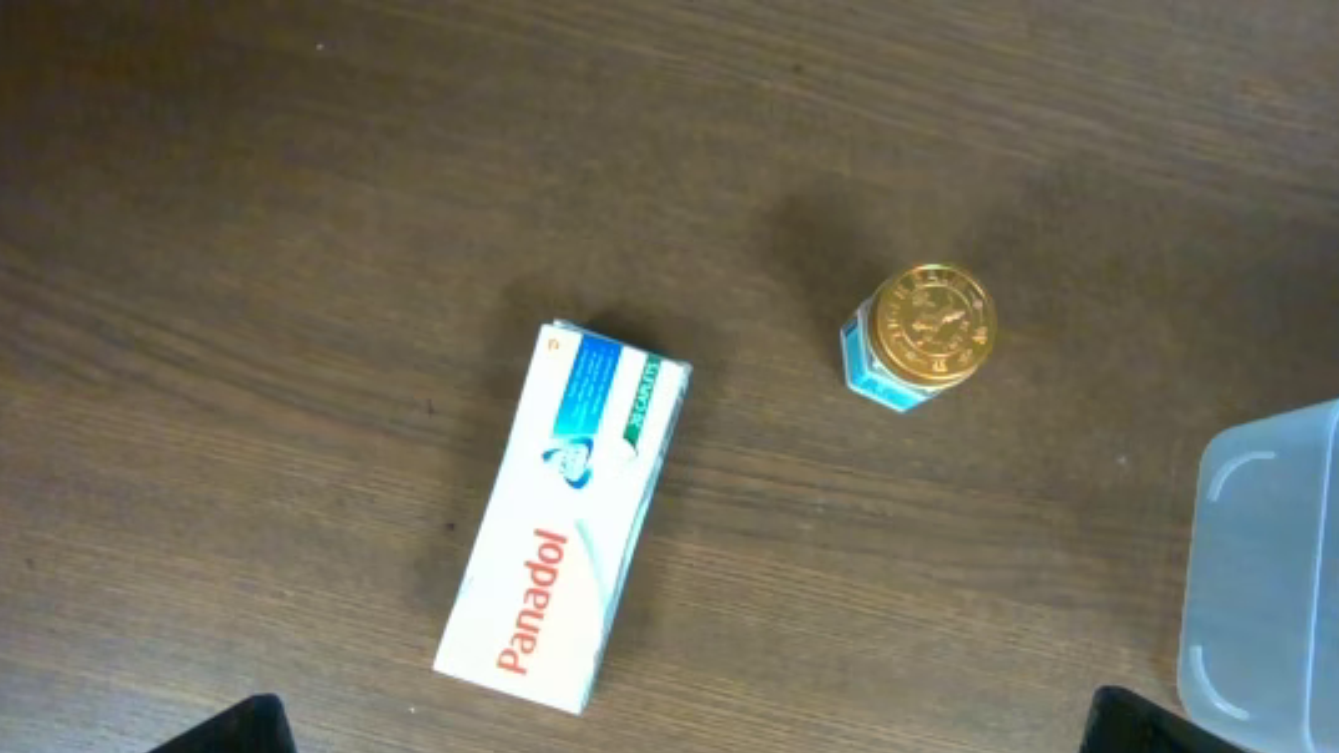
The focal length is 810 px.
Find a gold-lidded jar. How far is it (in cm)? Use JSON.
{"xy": [923, 327], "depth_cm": 25.5}
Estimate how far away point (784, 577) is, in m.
0.295
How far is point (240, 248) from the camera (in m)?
0.301
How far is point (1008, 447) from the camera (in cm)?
30.4
